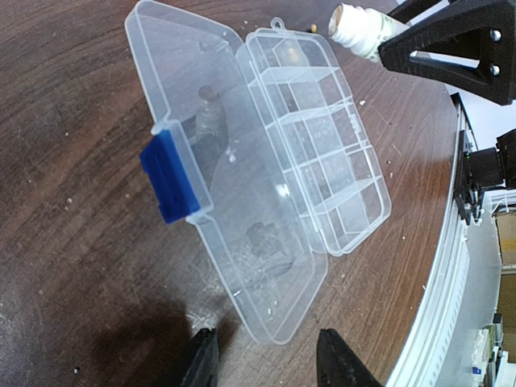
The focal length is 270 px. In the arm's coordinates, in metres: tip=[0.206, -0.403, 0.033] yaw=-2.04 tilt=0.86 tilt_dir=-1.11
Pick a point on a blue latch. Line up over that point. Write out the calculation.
Blue latch: at (160, 159)
Spot straight below the gripper: (236, 329)
Error right in the picture ≈ -0.045 m
Error up in the picture ≈ 0.058 m
Picture right, in the arm's axes = (cos(yaw), sin(yaw)) = (cos(-2.04), sin(-2.04)) = (-0.452, -0.892)
Picture up, in the arm's axes = (-sin(yaw), cos(yaw)) = (0.892, -0.452)
Move = error right × picture right + error up × picture up = -0.045 × (-0.452, -0.892) + 0.058 × (0.892, -0.452) = (0.072, 0.014) m
New position = tip + move = (0.206, -0.403) + (0.072, 0.014) = (0.278, -0.389) m
Distance to move = √(0.072² + 0.014²) = 0.073 m
Lined up already (within 0.02 m)? 0.073 ≥ 0.02, so no
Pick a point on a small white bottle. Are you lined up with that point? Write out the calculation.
Small white bottle: at (360, 28)
Spot straight below the gripper: (236, 329)
Error right in the picture ≈ 0.034 m
Error up in the picture ≈ 0.144 m
Picture right, in the arm's axes = (cos(yaw), sin(yaw)) = (cos(-2.04), sin(-2.04)) = (-0.452, -0.892)
Picture up, in the arm's axes = (-sin(yaw), cos(yaw)) = (0.892, -0.452)
Move = error right × picture right + error up × picture up = 0.034 × (-0.452, -0.892) + 0.144 × (0.892, -0.452) = (0.113, -0.095) m
New position = tip + move = (0.206, -0.403) + (0.113, -0.095) = (0.319, -0.498) m
Distance to move = √(0.113² + (-0.095)²) = 0.148 m
Lined up (within 0.02 m)? 0.148 ≥ 0.02, so no
